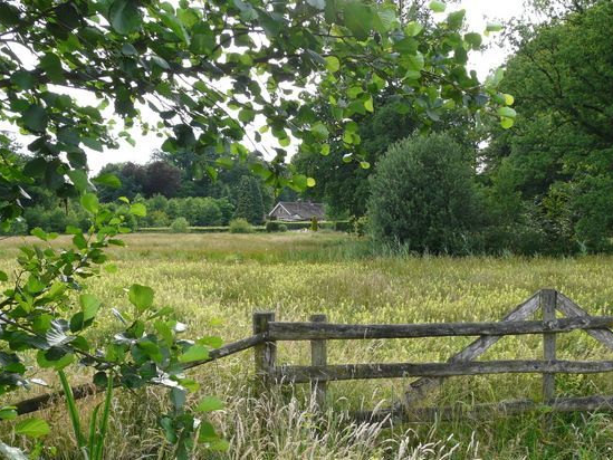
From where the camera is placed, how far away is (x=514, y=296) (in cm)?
871

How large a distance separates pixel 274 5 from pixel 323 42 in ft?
1.67

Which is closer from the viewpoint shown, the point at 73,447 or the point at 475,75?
the point at 475,75

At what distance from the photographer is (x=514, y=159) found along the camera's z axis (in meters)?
20.8

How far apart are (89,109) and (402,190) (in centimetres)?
1898

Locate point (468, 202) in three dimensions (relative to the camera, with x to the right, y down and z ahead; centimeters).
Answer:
(609, -103, 1953)

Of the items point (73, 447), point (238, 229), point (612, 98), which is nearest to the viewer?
point (73, 447)

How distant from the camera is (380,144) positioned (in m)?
28.6

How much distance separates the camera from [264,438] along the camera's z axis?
11.3 feet

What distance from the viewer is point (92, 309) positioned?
4.33 ft

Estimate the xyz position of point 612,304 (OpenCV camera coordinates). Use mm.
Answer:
(5222, 1268, 8755)

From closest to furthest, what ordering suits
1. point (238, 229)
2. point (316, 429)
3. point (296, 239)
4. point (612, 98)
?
point (316, 429), point (612, 98), point (296, 239), point (238, 229)

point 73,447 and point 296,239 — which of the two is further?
point 296,239

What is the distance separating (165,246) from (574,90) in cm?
1847

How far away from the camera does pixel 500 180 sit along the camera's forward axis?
2006 cm

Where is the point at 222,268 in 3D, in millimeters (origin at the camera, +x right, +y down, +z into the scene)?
(-2204, 1019, 14009)

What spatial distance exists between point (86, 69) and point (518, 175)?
20609mm

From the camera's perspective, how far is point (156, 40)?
164 cm

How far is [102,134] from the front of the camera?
2354 mm

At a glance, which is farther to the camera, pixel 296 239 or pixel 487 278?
pixel 296 239

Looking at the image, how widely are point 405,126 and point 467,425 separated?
86.5ft

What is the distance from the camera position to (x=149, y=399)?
3839mm

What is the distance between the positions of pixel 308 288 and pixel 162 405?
6273mm
